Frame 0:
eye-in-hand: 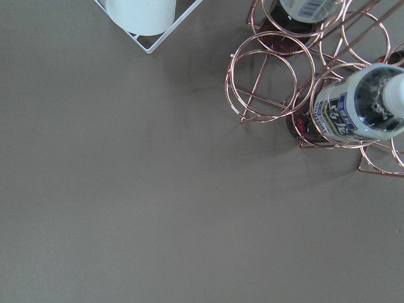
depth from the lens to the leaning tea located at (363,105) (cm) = 23.6
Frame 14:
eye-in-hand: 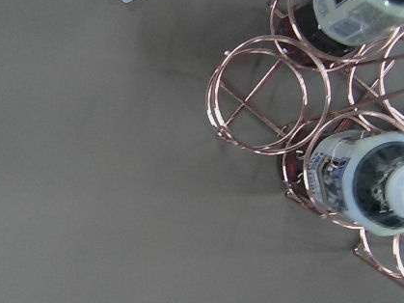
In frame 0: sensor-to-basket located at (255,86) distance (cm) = 40.6
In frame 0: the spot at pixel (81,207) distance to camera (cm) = 40.8
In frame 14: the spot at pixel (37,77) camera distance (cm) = 39.8
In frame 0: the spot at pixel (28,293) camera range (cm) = 40.7
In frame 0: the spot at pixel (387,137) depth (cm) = 24.6
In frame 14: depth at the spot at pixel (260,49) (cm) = 40.7
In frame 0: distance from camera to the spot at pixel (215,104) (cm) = 40.8
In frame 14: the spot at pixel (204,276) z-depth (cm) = 42.0
